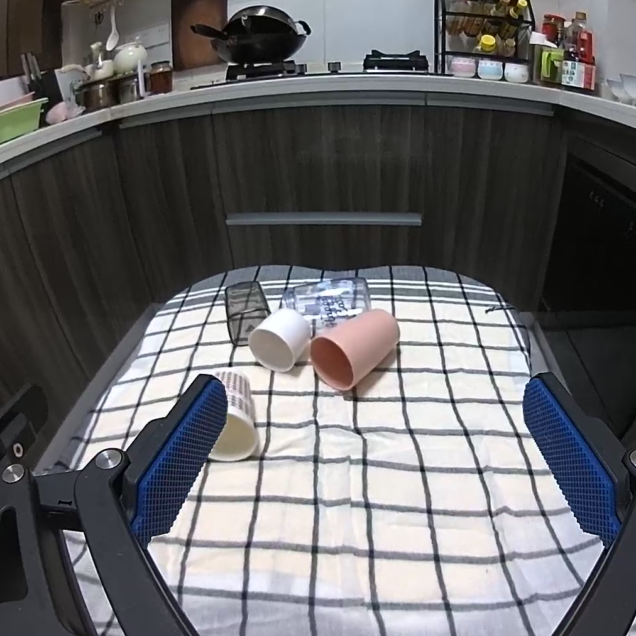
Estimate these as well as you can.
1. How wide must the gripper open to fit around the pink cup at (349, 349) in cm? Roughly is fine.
roughly 7 centimetres
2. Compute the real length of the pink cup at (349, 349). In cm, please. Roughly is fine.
Looks like 12 centimetres.
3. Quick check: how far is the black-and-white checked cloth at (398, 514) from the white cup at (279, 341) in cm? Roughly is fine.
About 25 centimetres.
